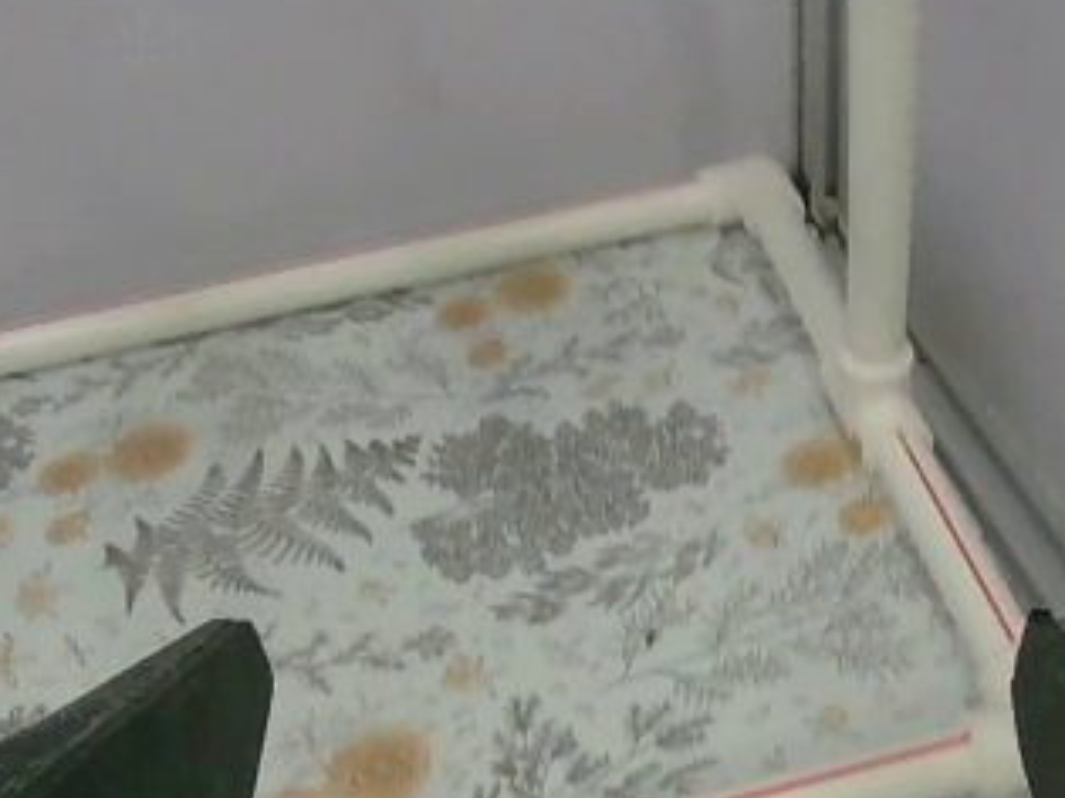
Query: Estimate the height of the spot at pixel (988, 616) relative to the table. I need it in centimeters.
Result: 1.6
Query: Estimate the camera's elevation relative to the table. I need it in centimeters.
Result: 43.7
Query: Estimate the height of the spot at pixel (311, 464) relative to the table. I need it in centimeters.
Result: 0.0
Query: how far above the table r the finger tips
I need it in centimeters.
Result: 31.7
